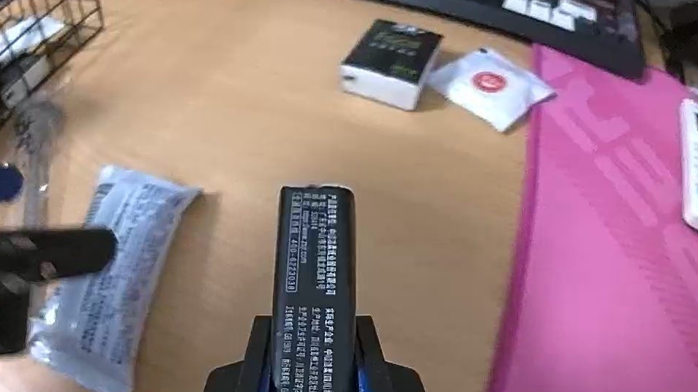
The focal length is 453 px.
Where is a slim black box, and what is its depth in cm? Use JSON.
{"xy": [314, 301], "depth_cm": 10.1}
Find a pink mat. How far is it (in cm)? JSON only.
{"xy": [669, 294], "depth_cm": 17.7}
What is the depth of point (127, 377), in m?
0.16
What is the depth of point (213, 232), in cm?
21.6
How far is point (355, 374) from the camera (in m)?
0.10
